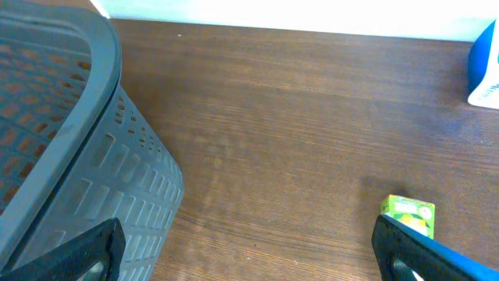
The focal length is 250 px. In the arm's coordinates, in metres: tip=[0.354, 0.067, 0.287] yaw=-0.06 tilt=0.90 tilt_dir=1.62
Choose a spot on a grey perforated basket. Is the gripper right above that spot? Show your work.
Grey perforated basket: at (82, 147)
Going straight down, the gripper lands at: (276, 253)
Gap right in the image ≈ -0.101 m
Gap up in the image ≈ 0.048 m
Image right, in the arm's axes = (cos(yaw), sin(yaw)) = (cos(-0.06), sin(-0.06)) = (0.998, -0.060)
Image up, in the arm's axes = (-sin(yaw), cos(yaw)) = (0.060, 0.998)
Move = gap right × image right + gap up × image up = -0.101 × (0.998, -0.060) + 0.048 × (0.060, 0.998) = (-0.098, 0.054) m
Goal = tip + move = (0.354, 0.067) + (-0.098, 0.054) = (0.256, 0.121) m
Length of the move = √((-0.098)² + 0.054²) = 0.112 m
Lined up (within 0.02 m)? 0.112 ≥ 0.02, so no
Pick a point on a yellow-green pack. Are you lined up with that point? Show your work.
Yellow-green pack: at (411, 211)
Going straight down, the gripper lands at: (276, 253)
Gap right in the image ≈ 0.174 m
Gap up in the image ≈ 0.048 m
Image right, in the arm's axes = (cos(yaw), sin(yaw)) = (cos(-0.06), sin(-0.06)) = (0.998, -0.060)
Image up, in the arm's axes = (-sin(yaw), cos(yaw)) = (0.060, 0.998)
Move = gap right × image right + gap up × image up = 0.174 × (0.998, -0.060) + 0.048 × (0.060, 0.998) = (0.177, 0.037) m
Goal = tip + move = (0.354, 0.067) + (0.177, 0.037) = (0.531, 0.104) m
Length of the move = √(0.177² + 0.037²) = 0.181 m
Lined up (within 0.02 m)? 0.181 ≥ 0.02, so no
